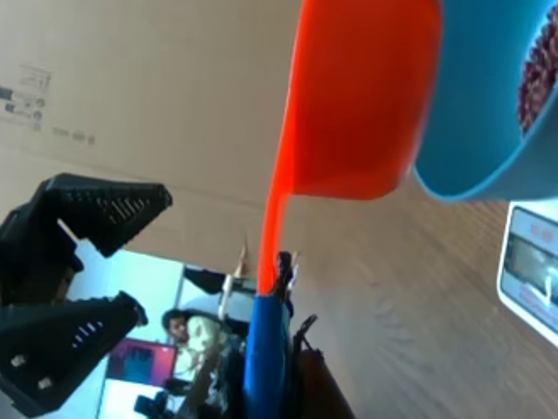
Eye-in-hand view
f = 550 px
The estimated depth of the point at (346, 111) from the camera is 10.8 centimetres.
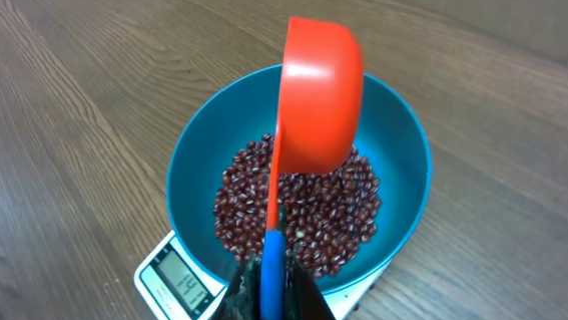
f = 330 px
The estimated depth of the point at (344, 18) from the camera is 42.2 centimetres.
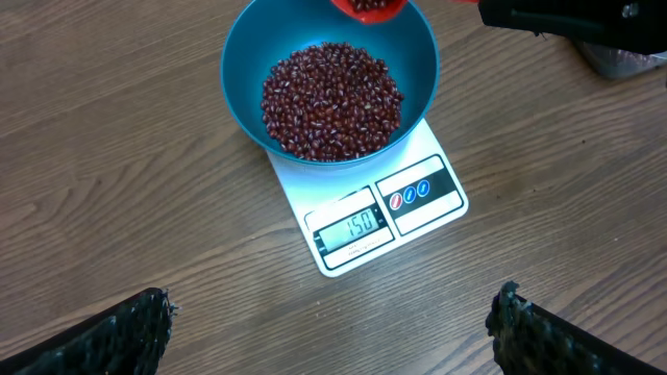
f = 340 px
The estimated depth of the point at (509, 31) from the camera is 37.6 centimetres.
